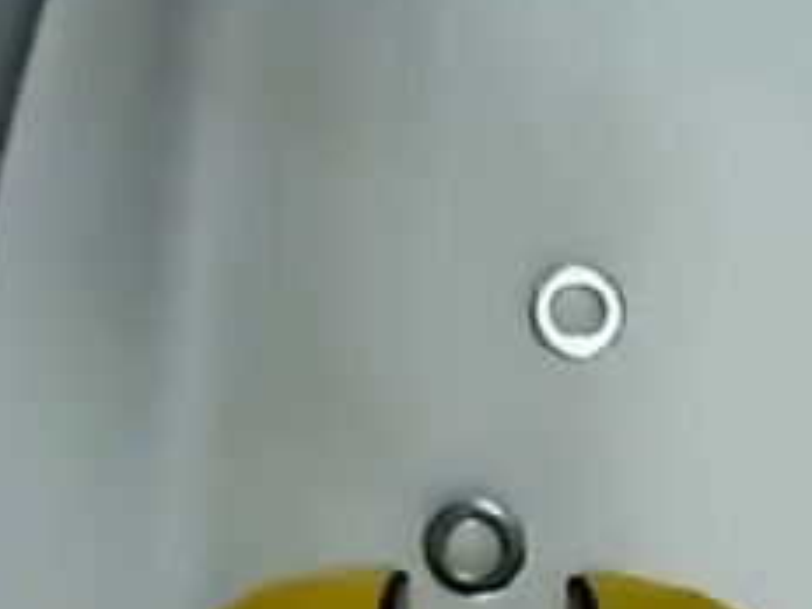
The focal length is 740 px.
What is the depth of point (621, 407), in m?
0.143
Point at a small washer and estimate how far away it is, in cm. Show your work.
Position in the image: (575, 341)
Edges: (545, 280), (609, 345)
Apparent size = sqrt((609 - 545)^2 + (345 - 280)^2) = 91 px
Actual size ≈ 1.9 cm
Distance = focal length * actual size / apparent size = 740 * 1.9 / 91 = 15.5 cm
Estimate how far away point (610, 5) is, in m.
0.174
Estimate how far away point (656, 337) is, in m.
0.147
